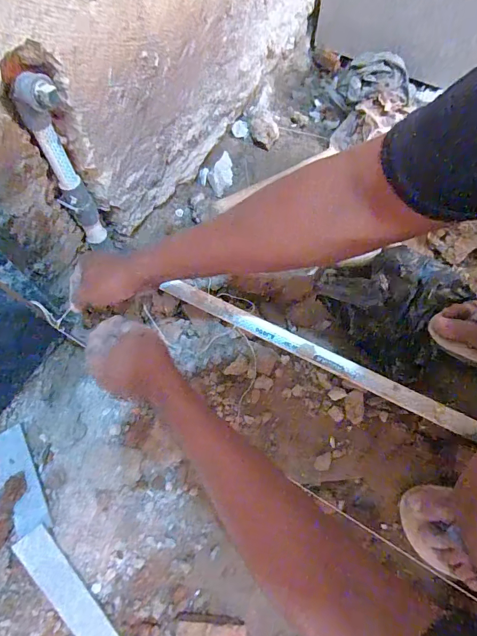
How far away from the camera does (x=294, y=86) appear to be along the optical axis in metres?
0.893

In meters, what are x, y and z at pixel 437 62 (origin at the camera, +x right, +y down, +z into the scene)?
(0.430, -0.553, 0.836)

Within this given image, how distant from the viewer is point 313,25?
87.3cm

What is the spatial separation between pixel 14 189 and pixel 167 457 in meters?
0.383

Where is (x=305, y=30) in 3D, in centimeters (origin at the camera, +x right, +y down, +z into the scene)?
(14.8, -63.7, 84.9)

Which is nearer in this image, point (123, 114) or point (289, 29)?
point (123, 114)

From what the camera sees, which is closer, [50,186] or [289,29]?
[50,186]

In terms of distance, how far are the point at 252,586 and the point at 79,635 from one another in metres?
0.205

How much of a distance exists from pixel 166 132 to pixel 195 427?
44.7cm

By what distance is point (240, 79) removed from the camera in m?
0.710

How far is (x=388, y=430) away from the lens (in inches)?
21.52

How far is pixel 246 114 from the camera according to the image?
2.678 feet

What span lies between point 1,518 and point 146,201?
0.479 meters

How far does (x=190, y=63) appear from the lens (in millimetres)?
560

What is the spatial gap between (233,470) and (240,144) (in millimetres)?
598

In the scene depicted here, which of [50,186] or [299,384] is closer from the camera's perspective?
[50,186]

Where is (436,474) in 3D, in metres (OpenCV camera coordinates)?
(0.257, 0.203, 0.515)

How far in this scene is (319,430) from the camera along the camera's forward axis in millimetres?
562

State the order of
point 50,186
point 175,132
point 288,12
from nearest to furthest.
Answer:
point 50,186
point 175,132
point 288,12

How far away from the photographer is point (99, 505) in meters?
0.500

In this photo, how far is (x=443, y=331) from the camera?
58.6cm

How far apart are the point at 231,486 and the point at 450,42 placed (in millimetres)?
953

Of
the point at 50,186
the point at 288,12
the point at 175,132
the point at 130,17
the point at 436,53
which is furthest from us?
the point at 436,53
